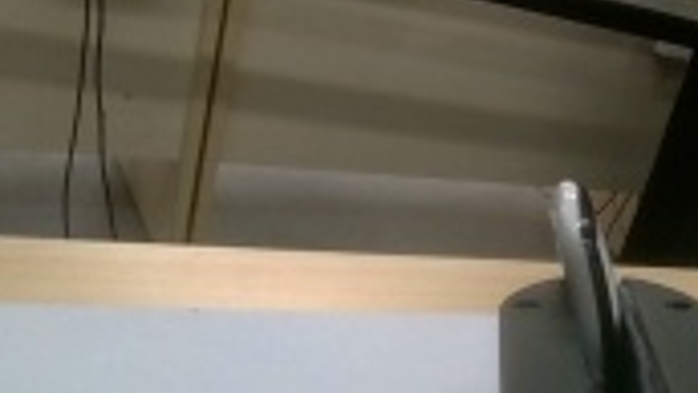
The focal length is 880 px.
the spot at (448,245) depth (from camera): 1.82m
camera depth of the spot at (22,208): 1.46m
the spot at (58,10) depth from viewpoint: 1.36m
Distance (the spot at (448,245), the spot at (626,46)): 0.54m
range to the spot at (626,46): 1.74m
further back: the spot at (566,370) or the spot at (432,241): the spot at (432,241)
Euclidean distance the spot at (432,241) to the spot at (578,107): 0.40m
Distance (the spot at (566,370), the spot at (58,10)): 1.36m
